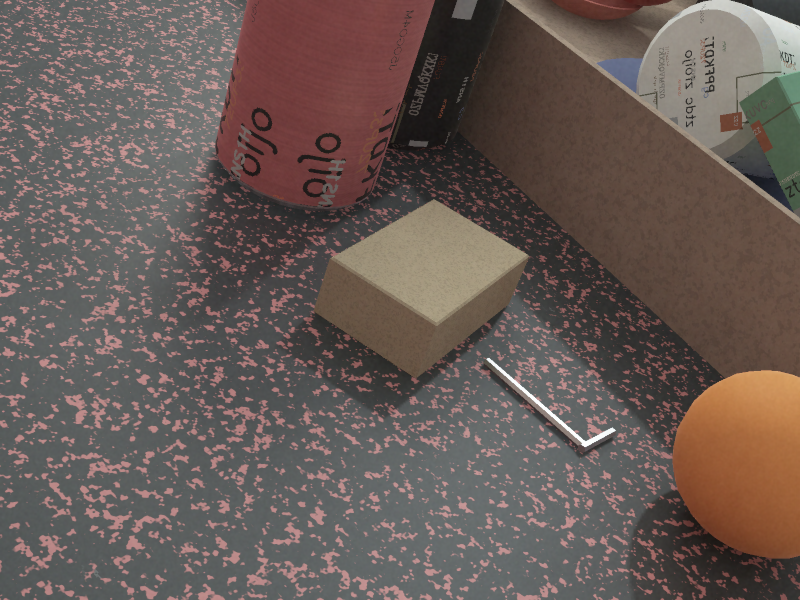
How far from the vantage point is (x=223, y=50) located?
0.58m

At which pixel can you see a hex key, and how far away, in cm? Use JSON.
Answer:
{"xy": [546, 412], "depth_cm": 40.9}

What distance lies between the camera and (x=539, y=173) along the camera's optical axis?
54.3 cm

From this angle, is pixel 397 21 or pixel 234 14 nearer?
pixel 397 21

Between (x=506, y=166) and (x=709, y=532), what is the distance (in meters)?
0.24

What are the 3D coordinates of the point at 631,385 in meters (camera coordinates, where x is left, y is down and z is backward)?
(-0.093, 0.034, -0.444)

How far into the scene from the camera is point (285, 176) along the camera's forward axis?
1.523ft

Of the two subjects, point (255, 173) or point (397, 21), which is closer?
point (397, 21)

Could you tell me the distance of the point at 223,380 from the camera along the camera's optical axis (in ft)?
1.23

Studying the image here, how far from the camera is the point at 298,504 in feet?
1.11

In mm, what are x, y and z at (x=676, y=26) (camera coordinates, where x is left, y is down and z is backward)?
(-144, -142, -575)

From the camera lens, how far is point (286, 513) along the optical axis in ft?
1.10

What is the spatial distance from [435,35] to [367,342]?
0.17 meters

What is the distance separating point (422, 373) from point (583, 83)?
0.18 m

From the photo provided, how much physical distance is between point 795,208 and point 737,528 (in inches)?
8.28

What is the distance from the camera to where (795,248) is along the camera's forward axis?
0.43 meters

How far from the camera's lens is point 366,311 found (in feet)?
1.33

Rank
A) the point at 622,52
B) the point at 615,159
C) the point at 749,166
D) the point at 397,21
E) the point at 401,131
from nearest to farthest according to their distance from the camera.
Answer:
1. the point at 397,21
2. the point at 615,159
3. the point at 401,131
4. the point at 749,166
5. the point at 622,52
